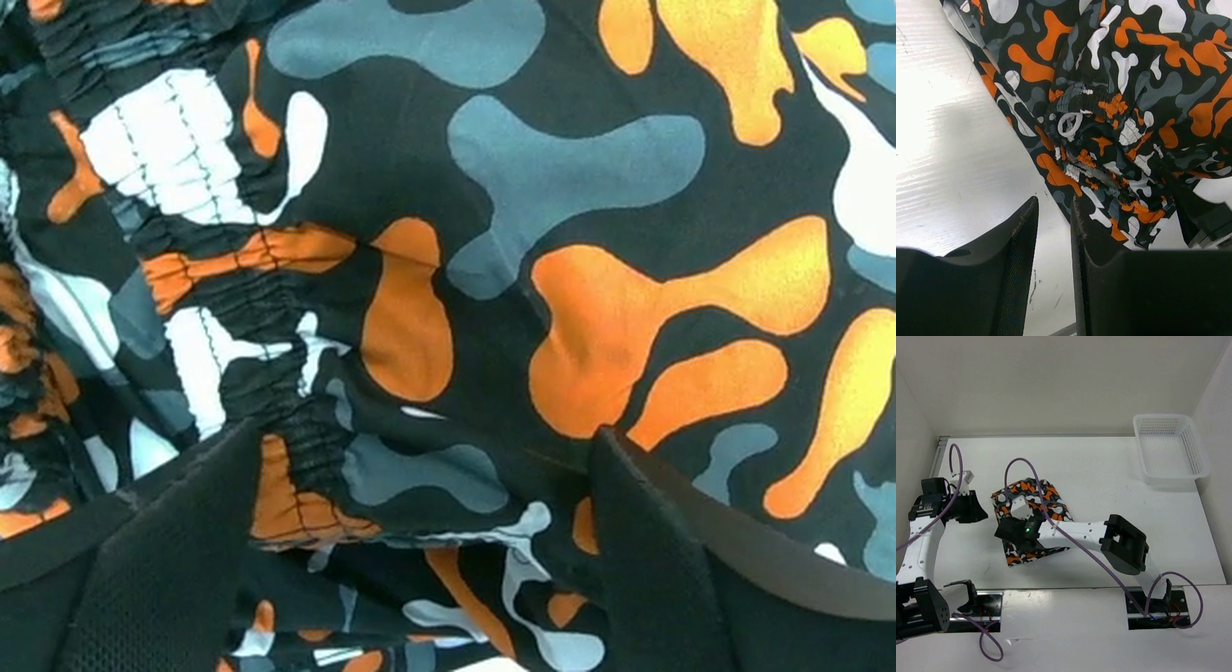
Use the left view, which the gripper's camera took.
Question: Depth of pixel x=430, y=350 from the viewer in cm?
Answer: ~14.9cm

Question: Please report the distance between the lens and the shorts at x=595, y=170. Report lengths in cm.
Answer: ~14.1cm

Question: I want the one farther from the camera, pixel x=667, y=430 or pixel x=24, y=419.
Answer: pixel x=667, y=430

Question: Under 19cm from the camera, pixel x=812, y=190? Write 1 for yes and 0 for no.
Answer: 1

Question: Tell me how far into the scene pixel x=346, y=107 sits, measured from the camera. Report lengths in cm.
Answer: ~13.6cm

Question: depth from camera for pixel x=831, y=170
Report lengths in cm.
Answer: ~15.0cm

